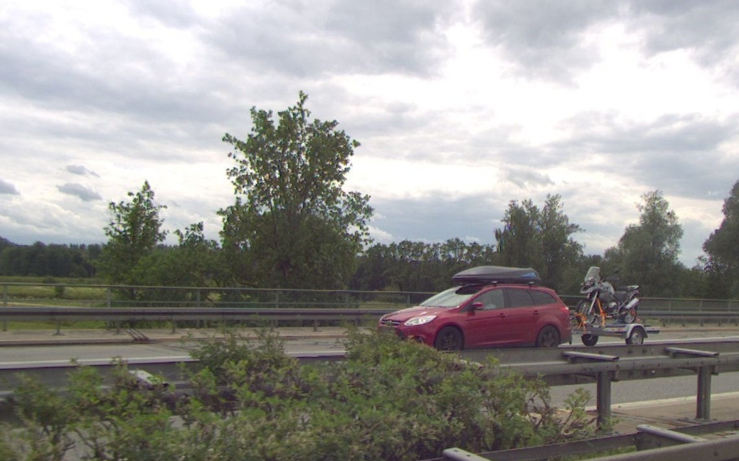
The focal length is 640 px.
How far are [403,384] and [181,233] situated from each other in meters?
33.3

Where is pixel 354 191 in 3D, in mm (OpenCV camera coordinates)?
(-975, -2370, 41537)

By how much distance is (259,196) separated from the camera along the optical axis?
35776 millimetres

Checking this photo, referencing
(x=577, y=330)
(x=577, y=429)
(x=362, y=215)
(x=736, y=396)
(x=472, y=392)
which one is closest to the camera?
(x=577, y=429)

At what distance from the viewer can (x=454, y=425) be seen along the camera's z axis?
3.28 meters

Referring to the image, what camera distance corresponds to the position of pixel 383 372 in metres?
3.49

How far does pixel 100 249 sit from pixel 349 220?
24.6 meters

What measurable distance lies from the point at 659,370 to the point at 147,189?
52240mm

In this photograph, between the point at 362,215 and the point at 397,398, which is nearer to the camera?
the point at 397,398

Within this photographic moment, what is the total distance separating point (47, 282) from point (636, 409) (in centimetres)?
1430

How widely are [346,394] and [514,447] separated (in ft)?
2.95

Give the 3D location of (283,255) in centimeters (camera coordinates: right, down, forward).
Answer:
(-487, 134, 3600)

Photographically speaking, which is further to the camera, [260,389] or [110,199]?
[110,199]

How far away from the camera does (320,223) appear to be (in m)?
40.7

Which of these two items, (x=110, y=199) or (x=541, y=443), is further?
(x=110, y=199)

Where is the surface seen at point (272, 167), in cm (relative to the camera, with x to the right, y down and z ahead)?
(-516, -314, 3422)

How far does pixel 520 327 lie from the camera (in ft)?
42.5

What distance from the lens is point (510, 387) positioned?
3.59 meters

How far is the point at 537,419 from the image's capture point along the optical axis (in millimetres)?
3338

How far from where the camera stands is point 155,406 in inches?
115

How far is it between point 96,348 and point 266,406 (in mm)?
10978

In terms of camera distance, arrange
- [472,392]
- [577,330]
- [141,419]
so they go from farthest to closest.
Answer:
[577,330], [472,392], [141,419]

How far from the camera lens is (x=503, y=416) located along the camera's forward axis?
3.22 meters
